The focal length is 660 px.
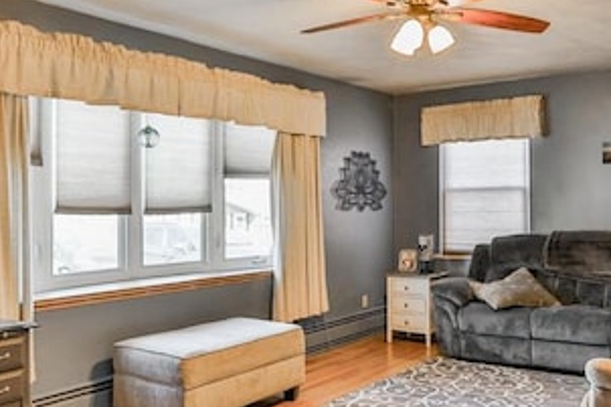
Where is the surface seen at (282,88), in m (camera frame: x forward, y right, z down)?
(5.29, -0.17, -0.92)

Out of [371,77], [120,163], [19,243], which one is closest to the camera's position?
[19,243]

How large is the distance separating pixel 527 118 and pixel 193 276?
3.26 m

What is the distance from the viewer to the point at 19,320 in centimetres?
364

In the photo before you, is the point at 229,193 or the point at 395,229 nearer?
the point at 229,193

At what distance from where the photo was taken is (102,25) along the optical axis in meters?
4.16

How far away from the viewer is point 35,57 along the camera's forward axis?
372 cm

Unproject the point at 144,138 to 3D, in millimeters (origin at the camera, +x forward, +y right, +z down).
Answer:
(4590, -1068, -442)

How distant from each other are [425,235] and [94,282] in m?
3.42

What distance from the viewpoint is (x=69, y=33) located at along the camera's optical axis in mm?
3967

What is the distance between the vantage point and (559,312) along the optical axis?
16.1ft

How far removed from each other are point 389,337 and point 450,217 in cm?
135

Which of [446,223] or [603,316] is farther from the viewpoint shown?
[446,223]

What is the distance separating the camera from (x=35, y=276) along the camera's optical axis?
13.2 feet

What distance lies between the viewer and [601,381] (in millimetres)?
2576

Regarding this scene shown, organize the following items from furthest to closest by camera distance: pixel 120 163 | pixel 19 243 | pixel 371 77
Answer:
pixel 371 77
pixel 120 163
pixel 19 243

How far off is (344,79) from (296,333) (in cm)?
263

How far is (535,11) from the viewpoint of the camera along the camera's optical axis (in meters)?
3.85

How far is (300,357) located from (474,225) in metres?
2.69

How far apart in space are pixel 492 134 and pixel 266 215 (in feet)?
7.52

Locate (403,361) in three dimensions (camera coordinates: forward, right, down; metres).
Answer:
(5.41, 0.83, 1.30)

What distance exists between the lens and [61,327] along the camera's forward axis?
3997mm

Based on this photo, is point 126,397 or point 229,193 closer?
point 126,397
